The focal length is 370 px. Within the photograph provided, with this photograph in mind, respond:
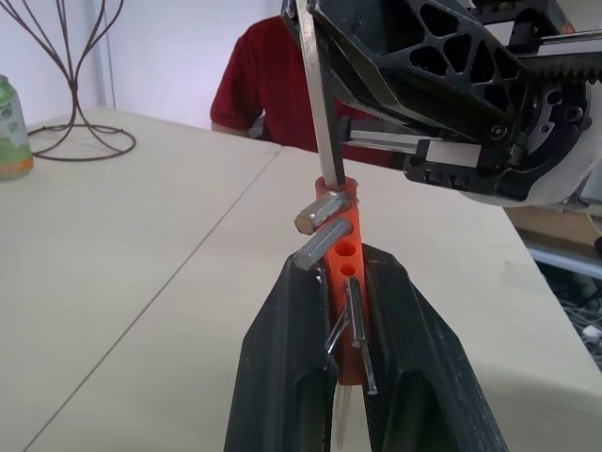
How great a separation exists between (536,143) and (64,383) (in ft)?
0.93

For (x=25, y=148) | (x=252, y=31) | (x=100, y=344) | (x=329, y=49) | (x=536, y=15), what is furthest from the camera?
(x=252, y=31)

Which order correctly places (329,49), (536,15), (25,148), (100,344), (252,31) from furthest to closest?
(252,31) → (25,148) → (100,344) → (536,15) → (329,49)

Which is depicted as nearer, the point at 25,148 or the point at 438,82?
the point at 438,82

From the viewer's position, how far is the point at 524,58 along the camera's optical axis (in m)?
0.10

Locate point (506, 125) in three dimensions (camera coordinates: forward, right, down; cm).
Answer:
(9.8, 5.5, -2.8)

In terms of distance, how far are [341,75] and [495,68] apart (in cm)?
3.9

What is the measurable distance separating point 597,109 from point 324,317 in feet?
0.32

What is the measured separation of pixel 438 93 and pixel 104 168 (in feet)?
1.72

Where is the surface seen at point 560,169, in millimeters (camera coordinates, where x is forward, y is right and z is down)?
(105, 75, -17)

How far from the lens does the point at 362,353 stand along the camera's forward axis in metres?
0.07

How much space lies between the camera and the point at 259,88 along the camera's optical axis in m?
0.86

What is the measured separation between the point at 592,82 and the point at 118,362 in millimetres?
289

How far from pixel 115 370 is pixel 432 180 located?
239 millimetres

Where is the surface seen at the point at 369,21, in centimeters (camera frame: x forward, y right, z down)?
(7.2, 1.3, -4.0)

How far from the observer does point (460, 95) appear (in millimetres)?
83

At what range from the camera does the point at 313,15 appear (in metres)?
0.07

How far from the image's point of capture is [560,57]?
97 millimetres

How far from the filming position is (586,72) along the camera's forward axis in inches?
3.78

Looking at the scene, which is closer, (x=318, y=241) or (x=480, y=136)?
(x=318, y=241)

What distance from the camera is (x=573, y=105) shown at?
10.1 cm

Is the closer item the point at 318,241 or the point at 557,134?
the point at 318,241

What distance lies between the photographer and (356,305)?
0.237 feet
